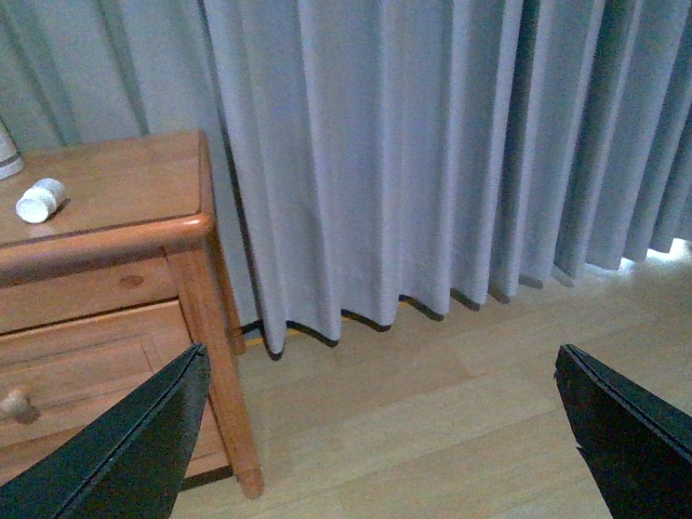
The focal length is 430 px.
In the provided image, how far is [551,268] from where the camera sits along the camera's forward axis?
1111 millimetres

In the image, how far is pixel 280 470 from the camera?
743 mm

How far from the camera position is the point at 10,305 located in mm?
422

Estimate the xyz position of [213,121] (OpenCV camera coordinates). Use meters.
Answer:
(-0.240, -0.259, 0.777)

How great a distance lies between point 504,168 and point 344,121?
368 millimetres

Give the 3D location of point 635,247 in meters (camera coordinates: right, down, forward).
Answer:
(0.779, -0.047, 1.150)

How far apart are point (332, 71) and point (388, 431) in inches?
25.77

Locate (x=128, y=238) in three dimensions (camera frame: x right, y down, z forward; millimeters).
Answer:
(-210, -25, 413)

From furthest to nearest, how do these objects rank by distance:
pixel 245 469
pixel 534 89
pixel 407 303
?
pixel 407 303
pixel 534 89
pixel 245 469

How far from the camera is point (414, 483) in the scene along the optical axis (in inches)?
28.03

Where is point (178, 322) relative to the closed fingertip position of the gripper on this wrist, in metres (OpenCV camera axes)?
(-0.197, 0.043, 0.386)

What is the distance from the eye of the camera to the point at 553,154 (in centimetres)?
92.2

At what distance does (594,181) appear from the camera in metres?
0.979

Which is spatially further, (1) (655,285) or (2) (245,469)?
(1) (655,285)

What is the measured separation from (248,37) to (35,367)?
0.548 m

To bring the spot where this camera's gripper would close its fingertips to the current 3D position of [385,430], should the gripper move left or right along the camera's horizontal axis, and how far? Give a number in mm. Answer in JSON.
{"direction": "right", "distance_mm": 65}

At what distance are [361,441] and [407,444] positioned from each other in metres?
0.082

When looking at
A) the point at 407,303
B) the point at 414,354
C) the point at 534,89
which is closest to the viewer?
the point at 534,89

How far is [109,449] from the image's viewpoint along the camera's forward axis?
6.7cm

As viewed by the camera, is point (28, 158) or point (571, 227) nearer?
point (28, 158)

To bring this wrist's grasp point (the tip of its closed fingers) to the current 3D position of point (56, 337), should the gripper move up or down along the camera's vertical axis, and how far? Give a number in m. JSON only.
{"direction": "down", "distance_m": 0.055}

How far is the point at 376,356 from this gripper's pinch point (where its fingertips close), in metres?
0.888

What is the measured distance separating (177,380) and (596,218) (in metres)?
1.232

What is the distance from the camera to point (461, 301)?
111.7 cm

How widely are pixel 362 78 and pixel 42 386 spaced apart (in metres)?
0.660

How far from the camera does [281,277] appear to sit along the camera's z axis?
0.937 meters

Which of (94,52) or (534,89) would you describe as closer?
(94,52)
